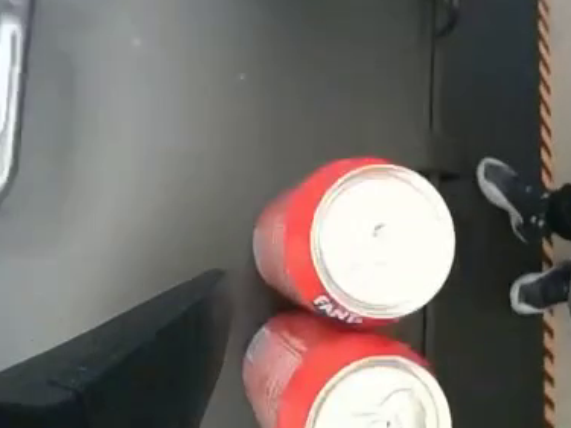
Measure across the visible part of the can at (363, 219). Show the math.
Actual span ~ 5.8 cm
Edge pixels: (326, 315), (387, 161)
Span in the image = sqrt((387 - 326)**2 + (315 - 161)**2) = 166 px
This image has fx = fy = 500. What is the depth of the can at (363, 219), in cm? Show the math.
Depth = focal length * actual span / span in the image = 500 * 5.8 / 166 = 17.5 cm
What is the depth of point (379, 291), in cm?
16.9
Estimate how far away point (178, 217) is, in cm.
27.0
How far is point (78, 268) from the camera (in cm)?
25.1
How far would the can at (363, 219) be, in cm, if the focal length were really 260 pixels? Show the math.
Depth = focal length * actual span / span in the image = 260 * 5.8 / 166 = 9.1 cm
